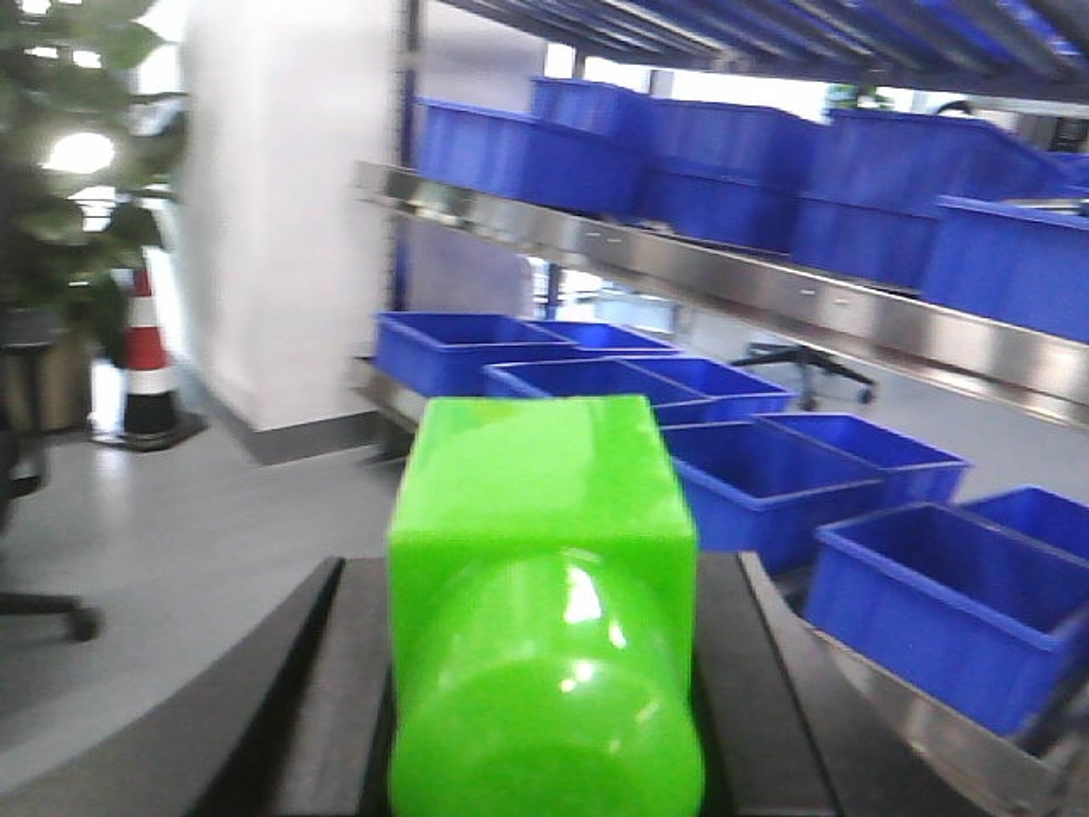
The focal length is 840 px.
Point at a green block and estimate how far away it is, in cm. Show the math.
Pixel: (541, 513)
Edges: (390, 607), (693, 605)
Size in the image = √((693 - 390)² + (607 - 605)²) = 303 px
Physical size ≈ 3.1 cm
Depth = focal length · physical size / size in the image = 840 · 3.1 / 303 = 8.6 cm
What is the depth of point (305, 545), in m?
2.260
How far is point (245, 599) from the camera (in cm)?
203.4
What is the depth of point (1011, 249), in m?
1.110
